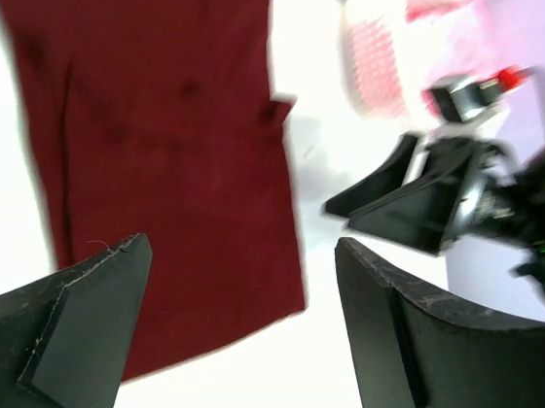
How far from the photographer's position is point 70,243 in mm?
255

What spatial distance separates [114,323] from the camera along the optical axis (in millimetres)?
113

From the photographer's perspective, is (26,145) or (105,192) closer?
(26,145)

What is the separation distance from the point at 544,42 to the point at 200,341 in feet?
2.41

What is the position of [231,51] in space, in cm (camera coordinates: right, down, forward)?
(-4.1, -15.0, 37.4)

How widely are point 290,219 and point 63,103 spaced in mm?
241

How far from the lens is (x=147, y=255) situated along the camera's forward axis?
0.484ft

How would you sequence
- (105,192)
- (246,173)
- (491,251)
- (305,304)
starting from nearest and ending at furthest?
(105,192), (246,173), (305,304), (491,251)

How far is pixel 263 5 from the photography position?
1.339 feet

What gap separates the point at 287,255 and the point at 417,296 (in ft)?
1.05

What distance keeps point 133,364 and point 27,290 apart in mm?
219

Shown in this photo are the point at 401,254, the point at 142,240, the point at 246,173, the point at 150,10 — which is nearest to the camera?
the point at 142,240

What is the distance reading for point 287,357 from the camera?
1.351 feet

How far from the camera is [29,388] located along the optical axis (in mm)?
71

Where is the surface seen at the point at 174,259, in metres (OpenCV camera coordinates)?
(-0.080, 0.046, 0.310)

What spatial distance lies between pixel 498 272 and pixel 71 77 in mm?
777

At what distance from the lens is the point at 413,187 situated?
0.32m

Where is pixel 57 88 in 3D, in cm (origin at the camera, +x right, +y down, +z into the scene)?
(-14.8, -8.0, 25.4)

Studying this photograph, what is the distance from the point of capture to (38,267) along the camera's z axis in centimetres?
24.4

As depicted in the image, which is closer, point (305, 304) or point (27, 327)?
point (27, 327)

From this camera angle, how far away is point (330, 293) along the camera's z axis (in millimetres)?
477

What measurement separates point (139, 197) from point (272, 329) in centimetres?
20.0

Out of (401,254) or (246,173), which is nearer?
(246,173)
